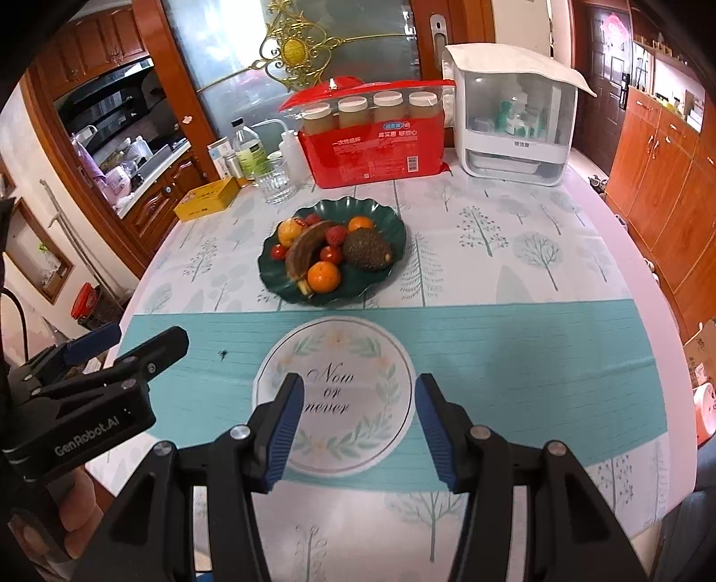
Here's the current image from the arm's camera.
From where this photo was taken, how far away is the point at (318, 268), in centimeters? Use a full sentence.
The distance between the lens and the point at (318, 268) is 37.1 centimeters.
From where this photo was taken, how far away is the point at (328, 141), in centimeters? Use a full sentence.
The distance between the lens and the point at (328, 141) is 44.9 centimeters.
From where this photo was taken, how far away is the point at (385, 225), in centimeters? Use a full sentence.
The distance between the lens and the point at (385, 225) is 43.4 centimeters.
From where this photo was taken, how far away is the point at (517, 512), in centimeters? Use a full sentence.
The distance between the lens and the point at (517, 512) is 19.0 centimeters.
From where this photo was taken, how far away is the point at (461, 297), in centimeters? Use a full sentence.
The distance between the lens and the point at (461, 297) is 35.2 centimeters.
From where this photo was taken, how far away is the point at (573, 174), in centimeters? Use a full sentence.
The distance between the lens and the point at (573, 174) is 48.6 centimeters.
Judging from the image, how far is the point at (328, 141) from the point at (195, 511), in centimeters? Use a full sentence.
The real-world distance between the point at (328, 141) and the point at (195, 511) is approximately 64.1 centimeters.
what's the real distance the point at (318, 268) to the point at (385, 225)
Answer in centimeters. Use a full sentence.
The distance of the point at (318, 268) from the point at (385, 225) is about 14.3 centimeters.
